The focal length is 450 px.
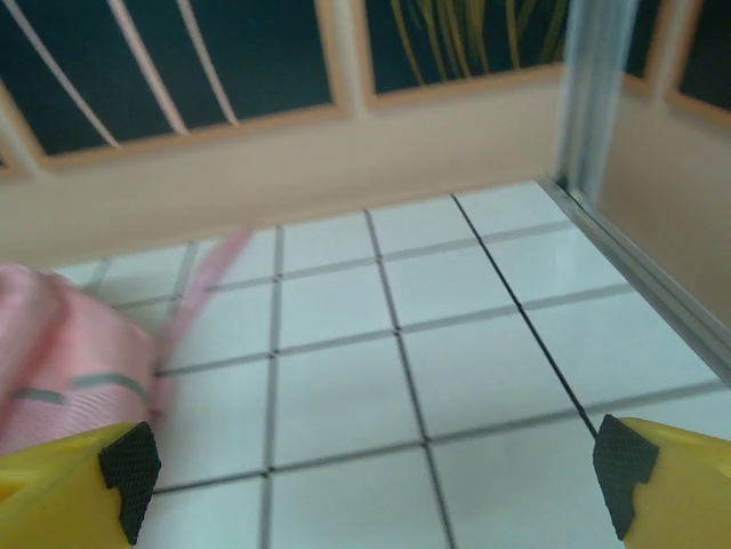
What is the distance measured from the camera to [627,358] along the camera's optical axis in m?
0.311

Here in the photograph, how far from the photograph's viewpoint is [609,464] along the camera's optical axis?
8.8 centimetres

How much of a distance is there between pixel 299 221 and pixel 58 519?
0.463 metres

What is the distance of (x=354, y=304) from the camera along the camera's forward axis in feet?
1.290

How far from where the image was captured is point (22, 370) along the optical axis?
27.7cm

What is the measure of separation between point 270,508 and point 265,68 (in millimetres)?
395

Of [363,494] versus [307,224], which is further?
[307,224]

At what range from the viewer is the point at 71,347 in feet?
0.967

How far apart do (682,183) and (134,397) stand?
46.1 centimetres

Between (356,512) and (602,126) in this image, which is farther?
(602,126)

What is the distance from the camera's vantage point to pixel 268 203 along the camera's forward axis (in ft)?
1.740

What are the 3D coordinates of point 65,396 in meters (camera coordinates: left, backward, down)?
(0.180, -0.269, 0.070)

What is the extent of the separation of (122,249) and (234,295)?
0.196 m

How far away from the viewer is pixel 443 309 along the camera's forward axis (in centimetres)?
37.5

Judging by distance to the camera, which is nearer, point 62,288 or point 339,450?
point 339,450

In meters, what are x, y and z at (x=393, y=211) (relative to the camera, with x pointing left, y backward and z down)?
(-0.032, -0.507, -0.076)

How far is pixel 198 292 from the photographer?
1.437ft

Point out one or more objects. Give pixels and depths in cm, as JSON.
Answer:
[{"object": "backpack", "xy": [57, 356], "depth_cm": 29.3}]
